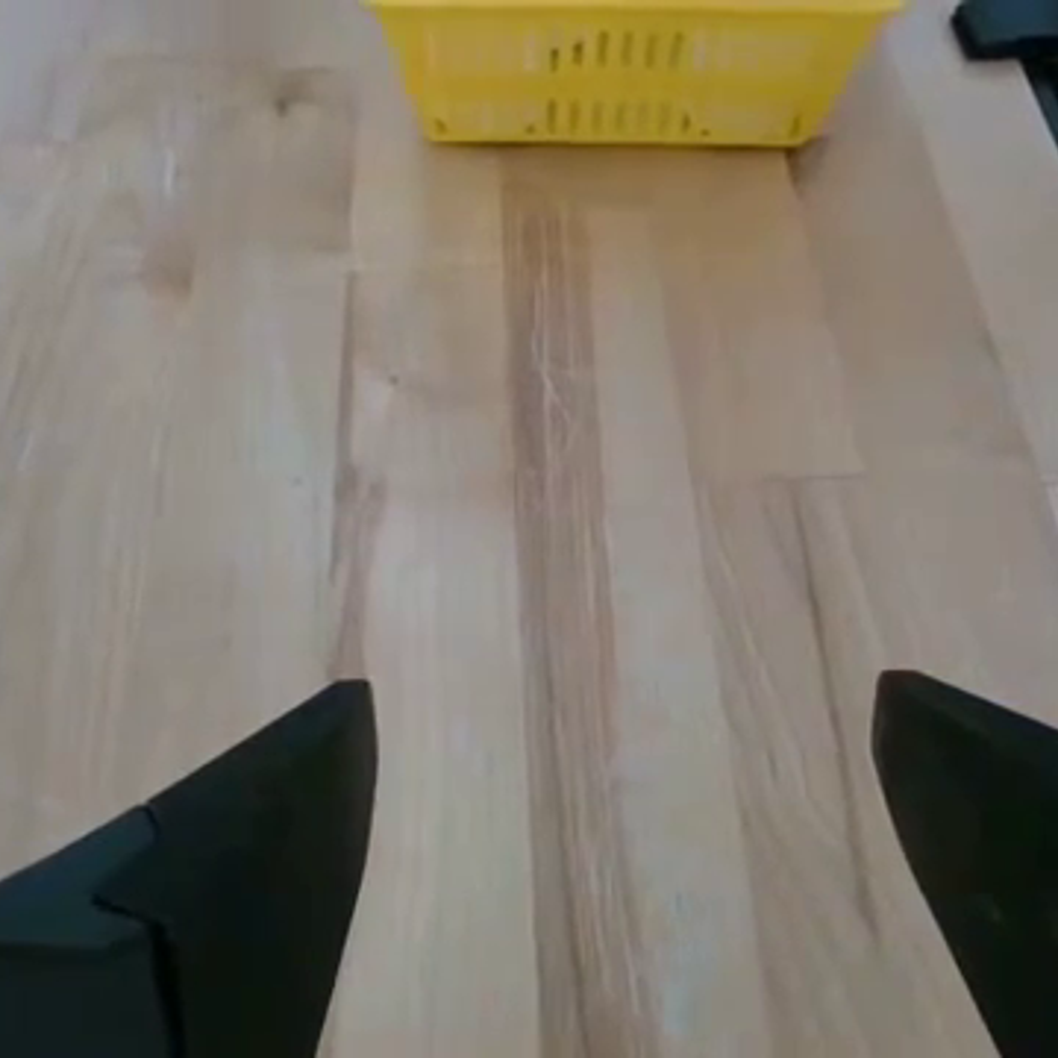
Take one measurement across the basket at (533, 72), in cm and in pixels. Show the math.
Real size ≈ 13.3 cm
Opposite edges: (404, 73), (850, 73)
Size in the image = 850 - 404 = 446 px
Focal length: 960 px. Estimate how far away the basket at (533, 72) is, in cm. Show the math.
Depth = focal length · real size / size in the image = 960 · 13.3 / 446 = 28.6 cm
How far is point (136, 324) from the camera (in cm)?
27.8
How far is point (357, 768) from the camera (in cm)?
9.7
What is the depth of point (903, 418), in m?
0.262
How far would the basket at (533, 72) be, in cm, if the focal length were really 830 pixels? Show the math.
Depth = focal length · real size / size in the image = 830 · 13.3 / 446 = 24.8 cm
